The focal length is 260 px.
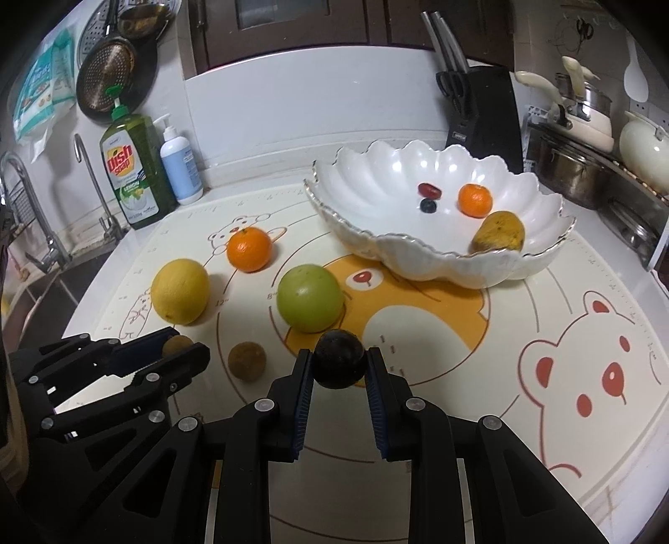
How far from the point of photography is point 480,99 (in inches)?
11.81

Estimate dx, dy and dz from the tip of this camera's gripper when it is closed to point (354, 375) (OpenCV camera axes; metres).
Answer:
(0.006, 0.001, -0.022)

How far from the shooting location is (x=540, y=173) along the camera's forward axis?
0.40 meters

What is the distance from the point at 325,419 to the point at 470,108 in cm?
50.0

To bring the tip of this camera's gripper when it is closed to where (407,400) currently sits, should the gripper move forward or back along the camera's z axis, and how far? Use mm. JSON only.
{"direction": "back", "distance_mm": 52}

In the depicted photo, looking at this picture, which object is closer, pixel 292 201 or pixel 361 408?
pixel 361 408

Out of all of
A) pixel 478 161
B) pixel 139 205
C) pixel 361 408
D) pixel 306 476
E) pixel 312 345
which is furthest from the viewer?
pixel 139 205

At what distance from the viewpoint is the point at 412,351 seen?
0.563ft

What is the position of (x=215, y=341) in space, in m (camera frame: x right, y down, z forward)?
(-0.100, 0.044, 0.191)

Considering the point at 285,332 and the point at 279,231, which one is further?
the point at 279,231

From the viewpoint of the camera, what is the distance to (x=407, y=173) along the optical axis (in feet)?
1.09

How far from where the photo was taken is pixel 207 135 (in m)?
0.40

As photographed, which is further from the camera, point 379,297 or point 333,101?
point 333,101

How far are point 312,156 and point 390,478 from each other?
506 millimetres

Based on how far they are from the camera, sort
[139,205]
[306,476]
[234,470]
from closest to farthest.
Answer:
1. [234,470]
2. [306,476]
3. [139,205]

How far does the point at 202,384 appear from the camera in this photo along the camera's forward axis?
0.532 feet

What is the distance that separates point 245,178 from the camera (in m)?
0.46

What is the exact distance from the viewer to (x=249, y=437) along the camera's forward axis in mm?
60

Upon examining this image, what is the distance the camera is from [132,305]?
23.2 cm

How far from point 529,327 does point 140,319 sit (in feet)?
1.22

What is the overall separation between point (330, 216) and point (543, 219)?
0.774ft

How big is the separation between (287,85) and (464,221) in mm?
391

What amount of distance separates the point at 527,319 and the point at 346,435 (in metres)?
0.17

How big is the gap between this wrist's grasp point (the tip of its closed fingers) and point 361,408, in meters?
0.04

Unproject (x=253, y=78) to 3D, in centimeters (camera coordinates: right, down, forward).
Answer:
(-15.5, -38.4, 33.7)

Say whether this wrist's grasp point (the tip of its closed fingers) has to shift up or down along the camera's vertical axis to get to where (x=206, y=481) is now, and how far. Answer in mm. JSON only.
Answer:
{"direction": "down", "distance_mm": 18}

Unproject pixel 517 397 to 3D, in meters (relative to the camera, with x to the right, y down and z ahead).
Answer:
(0.121, 0.074, 0.132)
